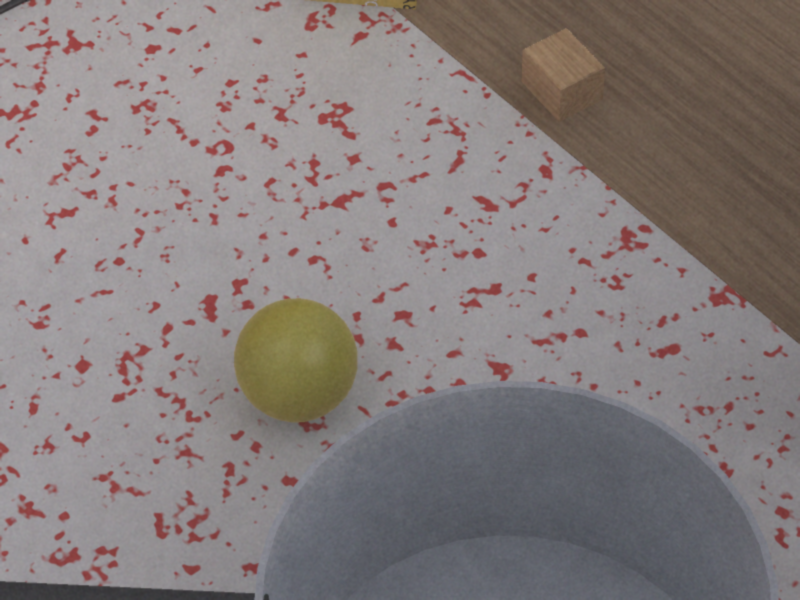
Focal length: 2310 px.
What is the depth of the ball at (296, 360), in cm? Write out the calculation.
True span ≈ 5.6 cm
Edge pixels: (296, 298), (296, 421)
Span in pixels = 421 − 298 = 123 px
Depth = focal length × true span ÷ span in pixels = 2310 × 5.6 ÷ 123 = 105.2 cm
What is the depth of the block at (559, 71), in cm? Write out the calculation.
True span ≈ 4.2 cm
Edge pixels: (534, 44), (591, 105)
Span in pixels = √((591 − 534)² + (105 − 44)²) = 83 px
Depth = focal length × true span ÷ span in pixels = 2310 × 4.2 ÷ 83 = 116.9 cm
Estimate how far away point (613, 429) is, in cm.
94.3
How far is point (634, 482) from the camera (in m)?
0.963
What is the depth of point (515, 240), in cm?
113.0
